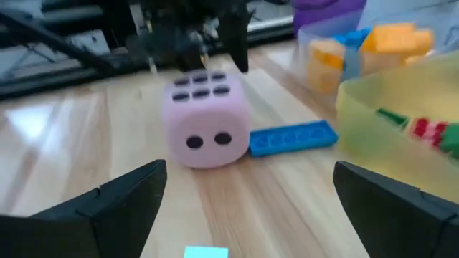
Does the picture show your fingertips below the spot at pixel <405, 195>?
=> no
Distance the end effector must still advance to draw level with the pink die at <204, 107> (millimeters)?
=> 105
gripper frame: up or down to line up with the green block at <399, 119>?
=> down
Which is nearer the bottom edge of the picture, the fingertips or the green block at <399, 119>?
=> the fingertips
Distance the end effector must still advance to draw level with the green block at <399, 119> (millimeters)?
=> 144
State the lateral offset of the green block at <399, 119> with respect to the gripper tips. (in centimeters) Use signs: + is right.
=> 17.2
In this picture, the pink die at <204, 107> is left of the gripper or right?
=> left
